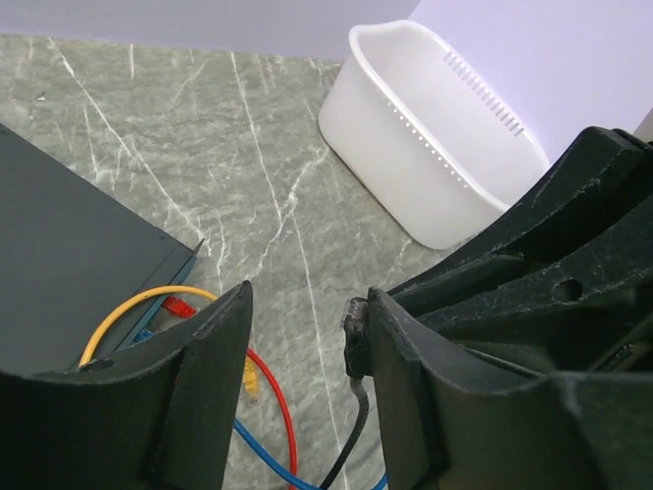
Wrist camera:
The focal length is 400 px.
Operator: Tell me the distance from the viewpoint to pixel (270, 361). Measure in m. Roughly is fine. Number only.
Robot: 0.40
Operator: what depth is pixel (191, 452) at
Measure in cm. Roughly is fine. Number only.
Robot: 8
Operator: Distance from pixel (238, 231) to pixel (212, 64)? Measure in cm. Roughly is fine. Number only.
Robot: 28
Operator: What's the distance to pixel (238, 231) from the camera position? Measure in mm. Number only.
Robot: 455
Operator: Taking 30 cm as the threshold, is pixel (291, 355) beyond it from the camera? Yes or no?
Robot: yes
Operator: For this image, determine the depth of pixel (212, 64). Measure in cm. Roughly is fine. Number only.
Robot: 58
